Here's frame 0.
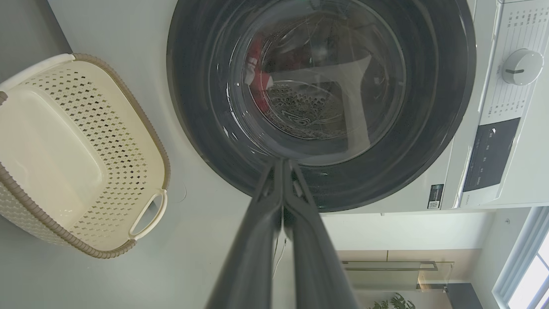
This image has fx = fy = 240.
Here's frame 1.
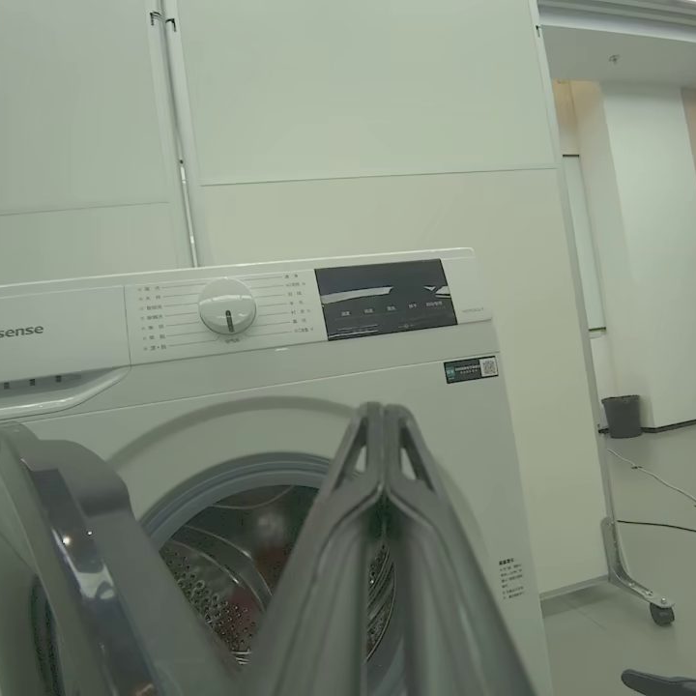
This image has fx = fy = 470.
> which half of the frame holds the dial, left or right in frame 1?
left
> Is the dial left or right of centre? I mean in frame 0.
right
